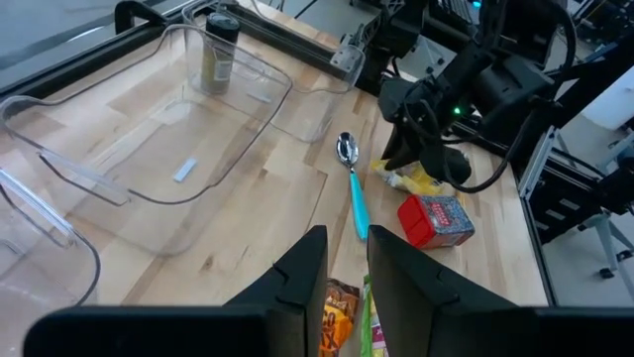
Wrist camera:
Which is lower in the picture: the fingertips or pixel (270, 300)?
pixel (270, 300)
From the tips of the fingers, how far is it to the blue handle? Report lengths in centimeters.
32.1
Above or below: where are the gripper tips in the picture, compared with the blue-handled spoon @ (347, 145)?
below
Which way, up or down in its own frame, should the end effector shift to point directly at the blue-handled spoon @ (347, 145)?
down
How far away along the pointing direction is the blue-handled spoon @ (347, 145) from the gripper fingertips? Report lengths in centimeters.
40.6
